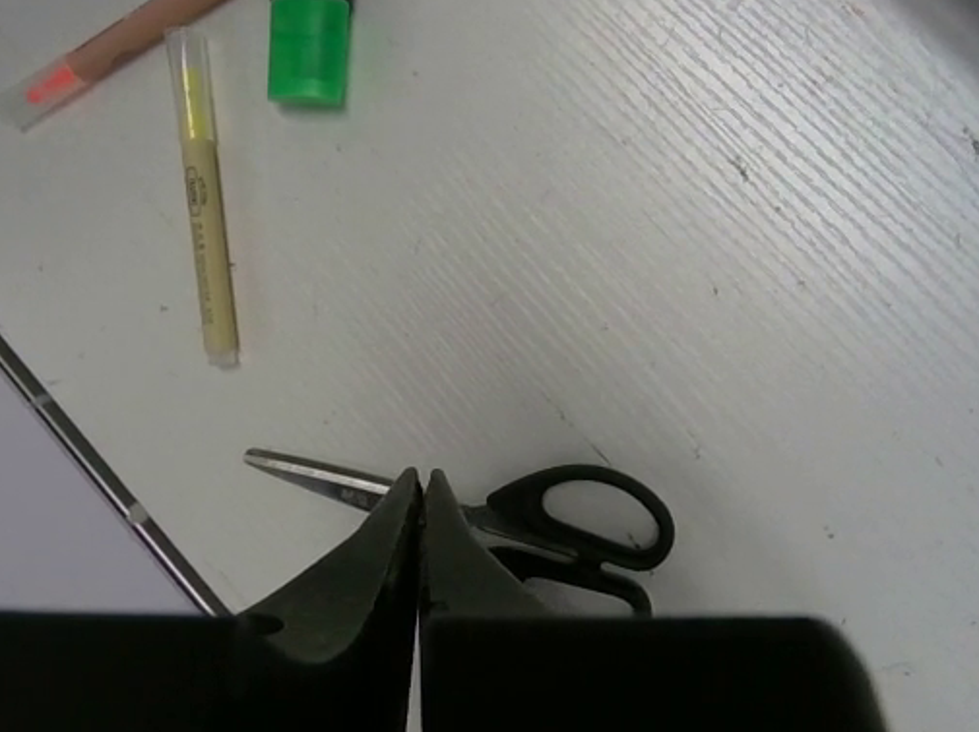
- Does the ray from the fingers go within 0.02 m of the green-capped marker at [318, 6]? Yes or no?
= no
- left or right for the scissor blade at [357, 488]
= left
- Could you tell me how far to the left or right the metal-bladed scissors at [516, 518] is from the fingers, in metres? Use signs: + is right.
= 0.027
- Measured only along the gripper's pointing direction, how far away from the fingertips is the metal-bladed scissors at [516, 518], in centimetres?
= 5.2
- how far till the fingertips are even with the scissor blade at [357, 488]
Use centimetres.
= 6.9
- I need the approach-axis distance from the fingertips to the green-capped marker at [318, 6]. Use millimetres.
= 169
